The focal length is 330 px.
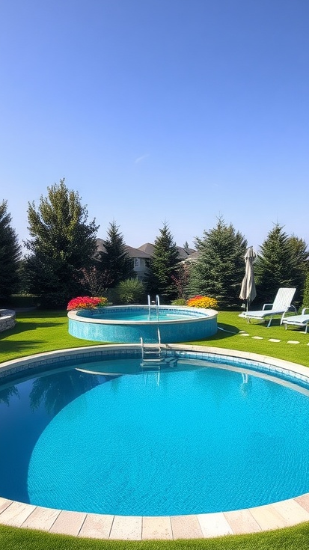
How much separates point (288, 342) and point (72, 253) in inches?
575

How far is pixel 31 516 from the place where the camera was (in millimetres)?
2752

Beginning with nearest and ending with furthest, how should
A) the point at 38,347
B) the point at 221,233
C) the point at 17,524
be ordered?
the point at 17,524
the point at 38,347
the point at 221,233

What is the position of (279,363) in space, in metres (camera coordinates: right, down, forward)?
(2.97, 2.13, 7.86)

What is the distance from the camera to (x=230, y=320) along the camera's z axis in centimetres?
1479

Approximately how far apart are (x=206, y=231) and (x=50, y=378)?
13700mm

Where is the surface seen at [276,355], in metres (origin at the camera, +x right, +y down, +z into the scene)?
(3.11, 2.10, 8.47)

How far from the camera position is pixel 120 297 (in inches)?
816

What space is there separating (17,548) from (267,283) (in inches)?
756

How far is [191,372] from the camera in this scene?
8.35 m

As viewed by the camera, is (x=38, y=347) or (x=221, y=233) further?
(x=221, y=233)

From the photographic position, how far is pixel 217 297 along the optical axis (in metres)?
18.7

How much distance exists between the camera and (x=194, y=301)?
15.8 m

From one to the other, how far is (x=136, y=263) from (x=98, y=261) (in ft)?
22.4

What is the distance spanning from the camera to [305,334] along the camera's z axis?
11168 mm

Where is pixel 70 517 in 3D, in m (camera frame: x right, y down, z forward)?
(-0.76, 2.20, 2.75)

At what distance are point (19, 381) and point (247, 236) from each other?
19762 millimetres

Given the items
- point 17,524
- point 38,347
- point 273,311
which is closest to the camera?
point 17,524

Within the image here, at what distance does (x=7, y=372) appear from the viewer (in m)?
7.59

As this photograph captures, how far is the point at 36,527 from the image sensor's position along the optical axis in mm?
2592

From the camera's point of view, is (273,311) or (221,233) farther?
(221,233)

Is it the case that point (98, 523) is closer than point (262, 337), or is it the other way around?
point (98, 523)

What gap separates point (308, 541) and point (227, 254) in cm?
1695
